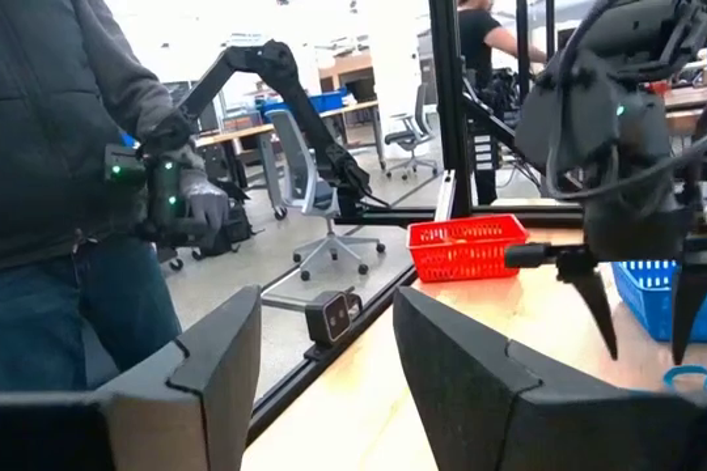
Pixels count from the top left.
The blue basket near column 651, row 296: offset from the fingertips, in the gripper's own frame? 12.1in to the right / 5.1in down / 9.2in forward
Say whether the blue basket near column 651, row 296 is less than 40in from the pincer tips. yes
